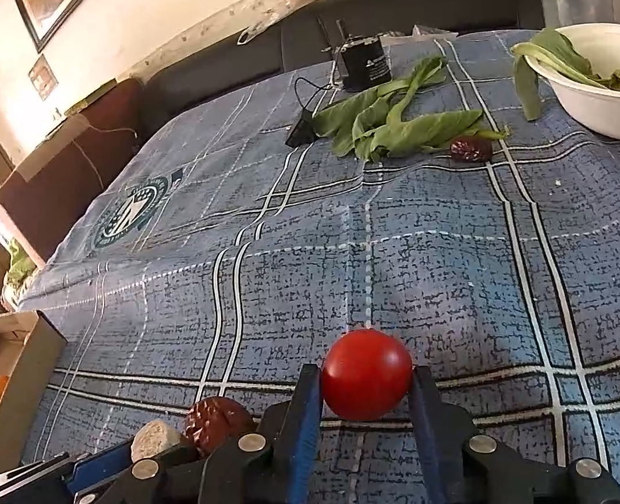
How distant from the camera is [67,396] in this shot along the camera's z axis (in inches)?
8.08

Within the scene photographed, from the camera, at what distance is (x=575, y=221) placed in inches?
5.45

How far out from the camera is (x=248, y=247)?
0.20 meters

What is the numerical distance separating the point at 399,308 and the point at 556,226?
0.290 feet

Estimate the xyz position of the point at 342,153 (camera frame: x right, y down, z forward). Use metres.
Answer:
(0.024, -0.077, 0.271)

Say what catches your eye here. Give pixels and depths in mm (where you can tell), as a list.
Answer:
- cardboard tray [18,347]
- red tomato [366,373]: 106 mm

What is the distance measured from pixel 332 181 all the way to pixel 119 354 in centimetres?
19.0

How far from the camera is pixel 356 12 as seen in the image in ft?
3.31

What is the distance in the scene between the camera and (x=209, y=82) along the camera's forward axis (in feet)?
4.38

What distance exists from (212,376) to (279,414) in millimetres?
87

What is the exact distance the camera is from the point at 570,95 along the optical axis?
0.562ft

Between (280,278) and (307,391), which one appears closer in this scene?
(307,391)

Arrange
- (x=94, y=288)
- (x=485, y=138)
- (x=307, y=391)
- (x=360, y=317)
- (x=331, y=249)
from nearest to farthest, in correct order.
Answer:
(x=307, y=391) → (x=360, y=317) → (x=331, y=249) → (x=485, y=138) → (x=94, y=288)

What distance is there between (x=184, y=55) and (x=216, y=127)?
139.6 centimetres

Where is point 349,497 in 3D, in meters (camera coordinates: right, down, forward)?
(0.011, 0.084, 0.102)

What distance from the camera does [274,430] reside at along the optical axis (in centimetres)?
8.2

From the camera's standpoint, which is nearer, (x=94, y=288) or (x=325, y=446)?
(x=325, y=446)

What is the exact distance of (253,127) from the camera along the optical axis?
0.41 meters
